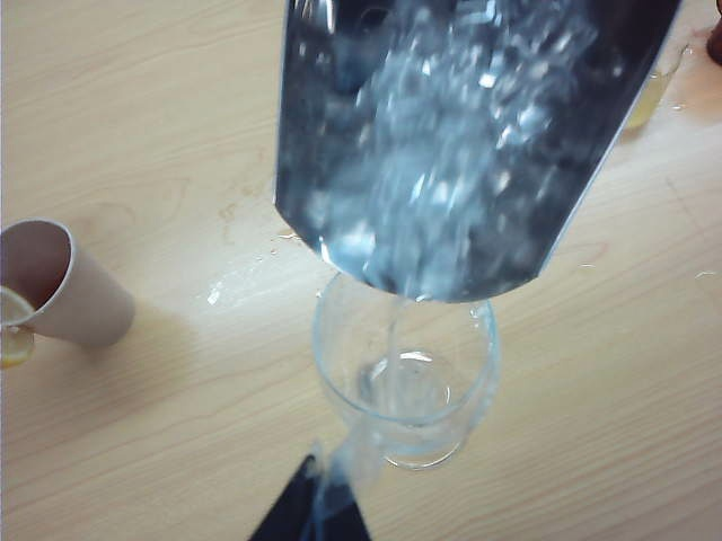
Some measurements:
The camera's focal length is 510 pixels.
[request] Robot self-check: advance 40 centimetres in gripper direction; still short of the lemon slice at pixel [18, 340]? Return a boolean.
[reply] false
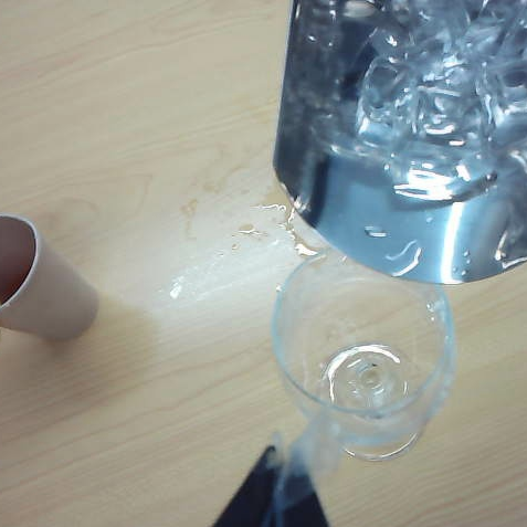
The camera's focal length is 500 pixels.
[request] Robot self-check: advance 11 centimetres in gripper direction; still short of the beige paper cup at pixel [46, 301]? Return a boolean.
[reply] true
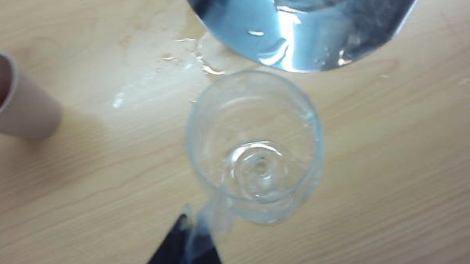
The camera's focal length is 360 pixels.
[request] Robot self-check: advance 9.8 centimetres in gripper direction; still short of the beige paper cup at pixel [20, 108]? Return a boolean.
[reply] true
